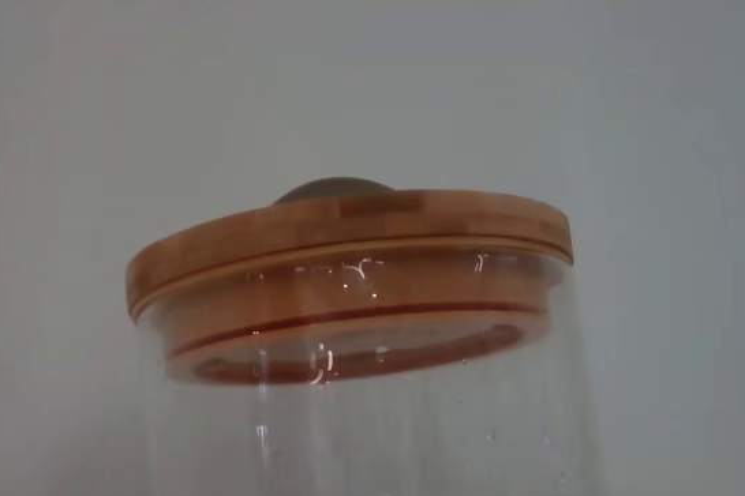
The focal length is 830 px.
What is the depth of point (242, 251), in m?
0.221
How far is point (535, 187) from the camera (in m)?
0.472
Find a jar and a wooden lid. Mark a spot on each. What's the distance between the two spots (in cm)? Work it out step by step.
Jar: pixel (378, 469), depth ≈ 25.8 cm
Wooden lid: pixel (307, 228), depth ≈ 21.5 cm
Offset in the image plane ≈ 7.2 cm
Depth offset = 25.8 − 21.5 = 4.3 cm
Total distance = √(offset in the image plane² + depth offset²) = √(7.2² + 4.3²) = 8.4 cm
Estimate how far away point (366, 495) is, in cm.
25.6
